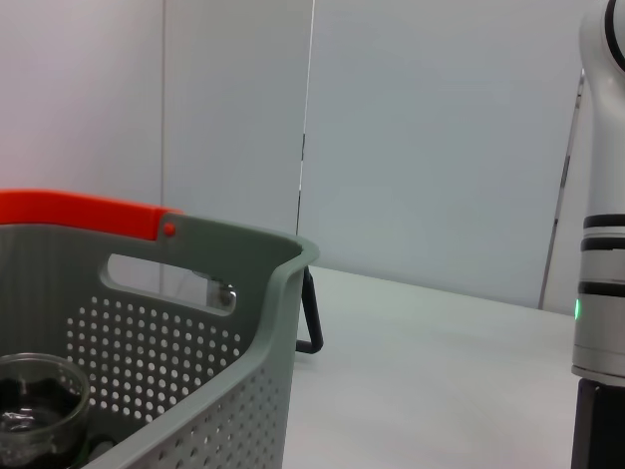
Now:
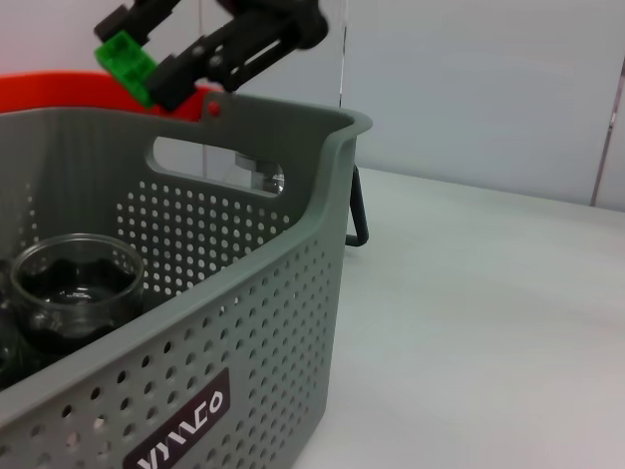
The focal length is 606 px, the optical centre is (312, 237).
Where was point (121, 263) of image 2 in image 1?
[67, 381]
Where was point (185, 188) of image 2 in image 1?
[138, 304]
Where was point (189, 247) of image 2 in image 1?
[139, 363]
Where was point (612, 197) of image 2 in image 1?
[557, 300]
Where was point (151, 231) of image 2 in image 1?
[100, 346]
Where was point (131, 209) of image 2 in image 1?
[81, 323]
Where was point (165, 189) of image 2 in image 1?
[118, 304]
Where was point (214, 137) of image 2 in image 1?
[169, 256]
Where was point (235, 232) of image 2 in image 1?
[186, 348]
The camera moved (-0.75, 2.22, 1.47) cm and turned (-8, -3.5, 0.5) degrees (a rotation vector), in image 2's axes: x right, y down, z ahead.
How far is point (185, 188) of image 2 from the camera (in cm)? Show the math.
Same point in image 1: (138, 304)
Lens distortion: small
With the camera's turn undone = (138, 304) rotated by (8, 3.5, -0.5) degrees = (179, 220)
Parallax in y = 220 - 188 = 32 px
Pixels from centre = 220 - 237 = -17 px
Depth = (focal length · move down - pixels from centre · move ahead) / parallax = (606 · 2.22 - (-17) · 1.47) / 32 = (1345.32 - (-24.99)) / 32 = 1370.31 / 32 = 42.8 cm
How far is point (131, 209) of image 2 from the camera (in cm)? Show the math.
Same point in image 1: (81, 323)
Lens distortion: small
With the camera's turn undone = (81, 323) rotated by (8, 3.5, -0.5) degrees = (125, 239)
Parallax in y = 239 - 209 = 30 px
Pixels from centre = 239 - 237 = 2 px
Depth = (focal length · move down - pixels from centre · move ahead) / parallax = (606 · 2.22 - 2 · 1.47) / 30 = (1345.32 - 2.94) / 30 = 1342.38 / 30 = 44.7 cm
